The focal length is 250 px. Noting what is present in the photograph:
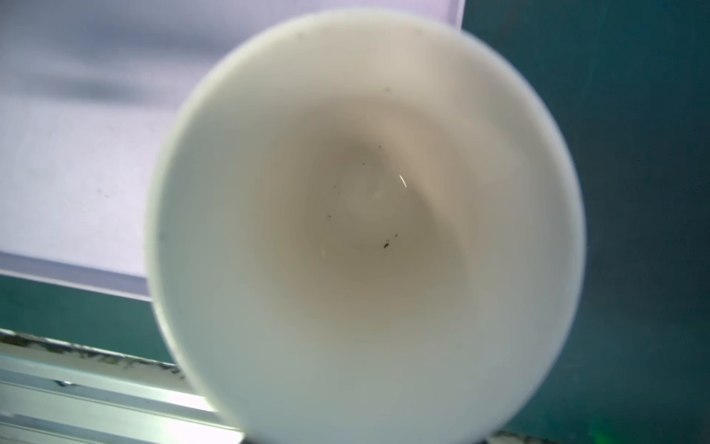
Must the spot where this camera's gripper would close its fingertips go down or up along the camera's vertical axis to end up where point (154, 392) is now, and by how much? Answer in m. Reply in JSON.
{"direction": "down", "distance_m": 0.069}

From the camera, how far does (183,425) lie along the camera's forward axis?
171 mm

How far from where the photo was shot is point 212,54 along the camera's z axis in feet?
0.496

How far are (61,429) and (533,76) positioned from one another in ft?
1.249

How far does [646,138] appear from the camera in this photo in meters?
0.141

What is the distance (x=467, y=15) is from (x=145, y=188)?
0.721ft

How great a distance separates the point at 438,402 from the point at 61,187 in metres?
0.242

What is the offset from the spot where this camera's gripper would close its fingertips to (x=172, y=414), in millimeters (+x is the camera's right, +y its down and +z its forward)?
(-126, 84, 77)

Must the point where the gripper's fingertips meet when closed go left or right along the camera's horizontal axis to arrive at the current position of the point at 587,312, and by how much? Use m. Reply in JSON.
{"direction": "right", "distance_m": 0.140}

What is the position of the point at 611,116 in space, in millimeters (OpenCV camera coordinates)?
(145, -47, 142)

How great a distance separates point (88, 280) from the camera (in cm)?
16.3

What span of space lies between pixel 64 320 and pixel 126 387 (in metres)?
0.061

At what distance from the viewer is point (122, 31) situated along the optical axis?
0.153 metres

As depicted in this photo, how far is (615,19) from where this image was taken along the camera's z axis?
13.8 cm

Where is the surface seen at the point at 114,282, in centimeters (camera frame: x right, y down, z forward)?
(-15.9, 4.7, 16.3)

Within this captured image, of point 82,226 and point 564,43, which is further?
point 82,226

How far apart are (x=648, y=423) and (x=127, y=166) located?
35.6 cm

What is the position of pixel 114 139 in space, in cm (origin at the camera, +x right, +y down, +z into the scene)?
(-15.4, -3.9, 15.8)

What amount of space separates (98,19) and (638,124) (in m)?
0.326

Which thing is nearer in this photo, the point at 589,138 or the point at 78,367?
the point at 589,138

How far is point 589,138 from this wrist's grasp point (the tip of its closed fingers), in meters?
0.168

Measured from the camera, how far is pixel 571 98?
0.142 meters

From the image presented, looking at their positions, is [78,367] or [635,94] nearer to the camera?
[635,94]

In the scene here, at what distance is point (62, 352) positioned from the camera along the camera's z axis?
175 millimetres

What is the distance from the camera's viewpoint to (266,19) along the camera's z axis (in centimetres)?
14.8
